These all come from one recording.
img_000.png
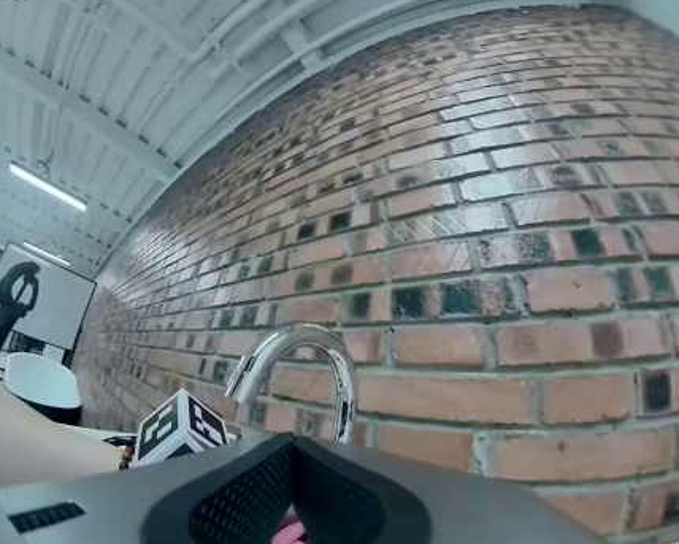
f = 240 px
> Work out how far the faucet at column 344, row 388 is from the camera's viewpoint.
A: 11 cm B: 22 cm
B
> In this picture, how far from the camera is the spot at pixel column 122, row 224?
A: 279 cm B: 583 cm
A
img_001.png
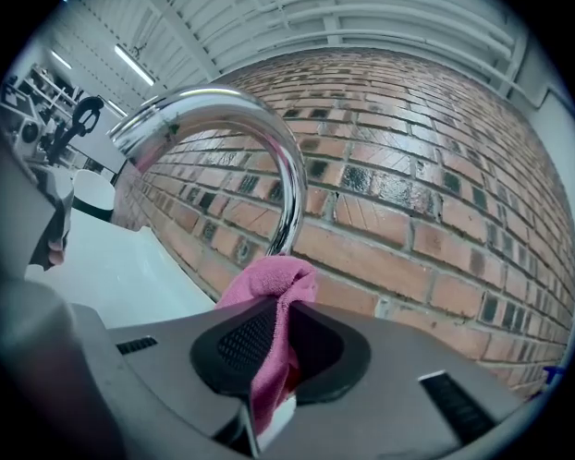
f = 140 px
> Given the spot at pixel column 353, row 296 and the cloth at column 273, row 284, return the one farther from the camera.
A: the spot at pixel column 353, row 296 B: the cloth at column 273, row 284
A
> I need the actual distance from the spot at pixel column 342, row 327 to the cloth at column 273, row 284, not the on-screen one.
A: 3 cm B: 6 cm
B
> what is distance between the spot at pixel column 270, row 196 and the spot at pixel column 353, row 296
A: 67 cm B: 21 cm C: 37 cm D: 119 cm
B
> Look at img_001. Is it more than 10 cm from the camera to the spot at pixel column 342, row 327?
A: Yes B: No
B
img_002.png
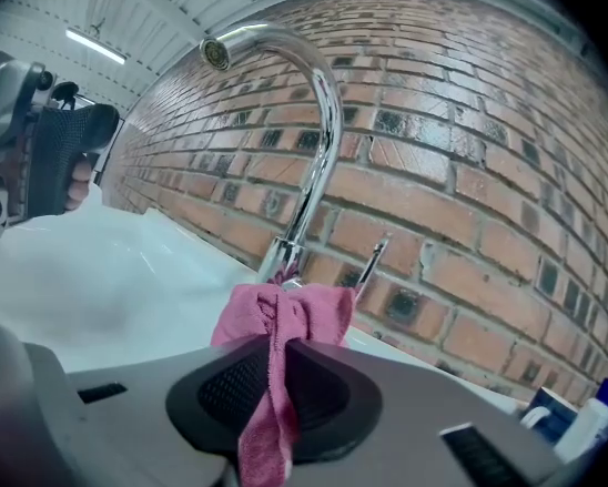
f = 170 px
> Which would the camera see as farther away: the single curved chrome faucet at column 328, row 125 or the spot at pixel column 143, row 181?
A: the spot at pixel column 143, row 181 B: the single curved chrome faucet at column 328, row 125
A
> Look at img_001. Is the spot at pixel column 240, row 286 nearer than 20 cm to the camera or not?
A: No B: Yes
B
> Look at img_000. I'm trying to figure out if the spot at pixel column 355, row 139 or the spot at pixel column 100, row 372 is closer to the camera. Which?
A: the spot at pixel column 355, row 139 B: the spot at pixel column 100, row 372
A
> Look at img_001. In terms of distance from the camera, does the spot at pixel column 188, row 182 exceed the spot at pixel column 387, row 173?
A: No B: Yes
B
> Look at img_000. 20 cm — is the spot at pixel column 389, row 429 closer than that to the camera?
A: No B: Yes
A
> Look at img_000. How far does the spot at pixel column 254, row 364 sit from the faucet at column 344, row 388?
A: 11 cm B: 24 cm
A
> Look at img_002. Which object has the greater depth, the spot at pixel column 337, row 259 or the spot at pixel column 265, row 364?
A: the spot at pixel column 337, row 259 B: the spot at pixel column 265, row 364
A
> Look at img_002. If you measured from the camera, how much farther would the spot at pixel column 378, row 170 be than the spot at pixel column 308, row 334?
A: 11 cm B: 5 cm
A
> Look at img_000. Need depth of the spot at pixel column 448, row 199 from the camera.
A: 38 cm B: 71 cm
A
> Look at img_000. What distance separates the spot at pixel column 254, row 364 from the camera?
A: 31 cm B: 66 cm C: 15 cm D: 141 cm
C
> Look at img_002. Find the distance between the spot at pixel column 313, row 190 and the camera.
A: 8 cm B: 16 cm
B
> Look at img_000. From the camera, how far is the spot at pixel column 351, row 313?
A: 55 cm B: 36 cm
B
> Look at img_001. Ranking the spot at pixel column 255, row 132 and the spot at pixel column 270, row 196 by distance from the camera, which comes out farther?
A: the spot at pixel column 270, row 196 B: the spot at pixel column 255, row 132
A
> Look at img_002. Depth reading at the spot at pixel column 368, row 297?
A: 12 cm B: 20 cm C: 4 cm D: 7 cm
B
